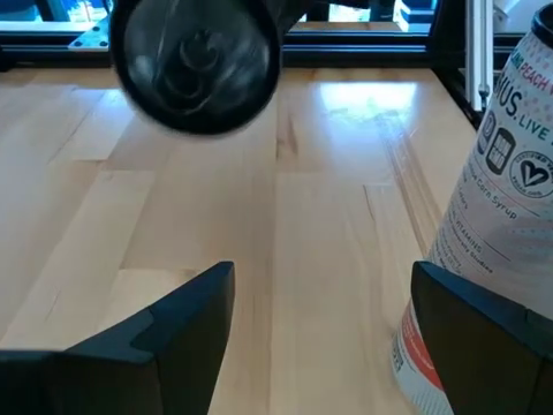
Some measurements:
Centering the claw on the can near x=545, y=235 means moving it 5 cm right and 2 cm up.
